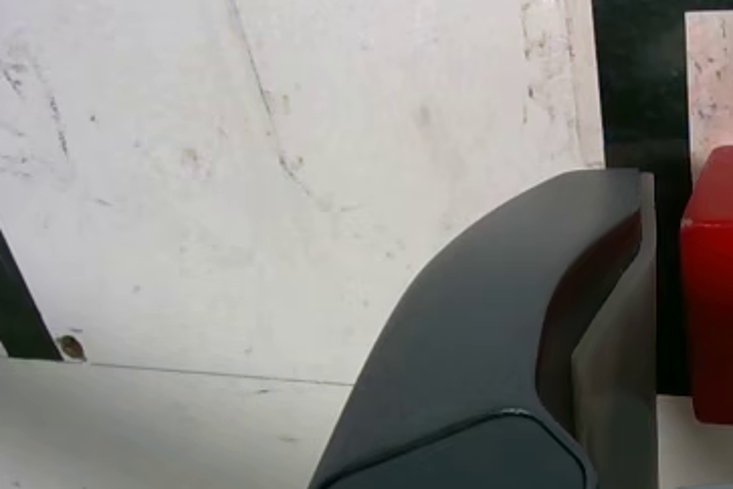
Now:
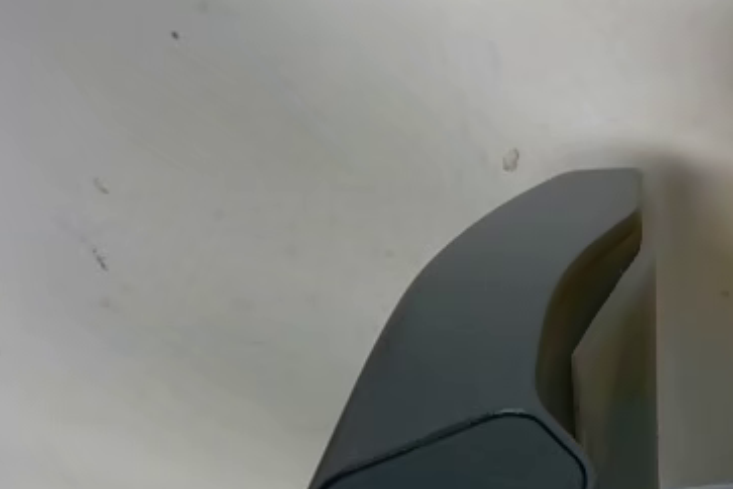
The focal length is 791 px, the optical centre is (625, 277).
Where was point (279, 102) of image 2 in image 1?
out of view
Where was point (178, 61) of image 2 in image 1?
out of view
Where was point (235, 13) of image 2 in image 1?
out of view
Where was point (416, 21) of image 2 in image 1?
out of view
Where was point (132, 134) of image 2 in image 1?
out of view
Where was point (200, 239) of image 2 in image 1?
out of view
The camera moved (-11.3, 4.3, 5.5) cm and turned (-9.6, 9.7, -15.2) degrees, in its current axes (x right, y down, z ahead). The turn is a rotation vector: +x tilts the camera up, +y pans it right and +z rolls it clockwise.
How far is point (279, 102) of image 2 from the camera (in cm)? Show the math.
Match in image 1: out of view, so can't triangulate
Estimated depth: about 17.9 cm
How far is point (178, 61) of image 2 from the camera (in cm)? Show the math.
Match in image 1: out of view, so can't triangulate
Estimated depth: about 17.9 cm
